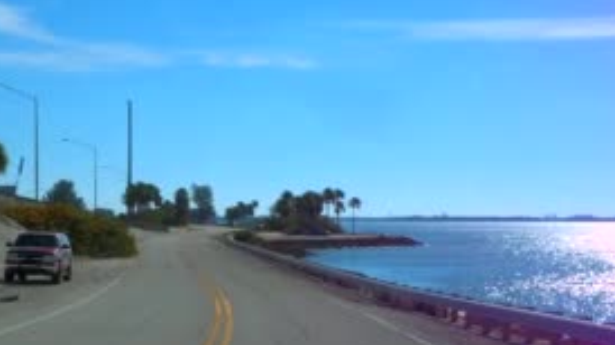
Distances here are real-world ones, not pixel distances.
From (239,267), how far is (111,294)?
27869mm

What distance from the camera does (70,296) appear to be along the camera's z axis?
36.6 metres

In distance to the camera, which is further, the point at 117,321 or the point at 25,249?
the point at 25,249

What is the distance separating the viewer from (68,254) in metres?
47.9

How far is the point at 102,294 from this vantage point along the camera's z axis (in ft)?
125

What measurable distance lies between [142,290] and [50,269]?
16.6 ft

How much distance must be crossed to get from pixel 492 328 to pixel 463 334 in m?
1.13

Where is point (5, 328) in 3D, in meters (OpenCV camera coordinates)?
(-6.42, 3.32, 24.40)

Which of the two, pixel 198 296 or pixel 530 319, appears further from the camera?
pixel 198 296

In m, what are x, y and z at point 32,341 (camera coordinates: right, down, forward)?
(-5.10, 3.14, 21.30)

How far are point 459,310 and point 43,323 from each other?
421 inches

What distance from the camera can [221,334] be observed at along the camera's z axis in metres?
23.9

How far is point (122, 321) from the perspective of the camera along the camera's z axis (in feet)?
88.2

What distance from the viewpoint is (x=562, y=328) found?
21.4 metres

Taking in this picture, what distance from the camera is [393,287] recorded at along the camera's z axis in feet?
127

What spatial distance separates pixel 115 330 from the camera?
2428 cm

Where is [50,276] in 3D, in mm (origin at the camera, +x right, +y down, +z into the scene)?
(-10161, 4125, 45583)

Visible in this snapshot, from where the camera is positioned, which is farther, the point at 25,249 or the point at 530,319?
the point at 25,249

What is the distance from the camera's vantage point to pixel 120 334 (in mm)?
23226

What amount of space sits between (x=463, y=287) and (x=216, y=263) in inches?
602

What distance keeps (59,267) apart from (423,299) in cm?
1713
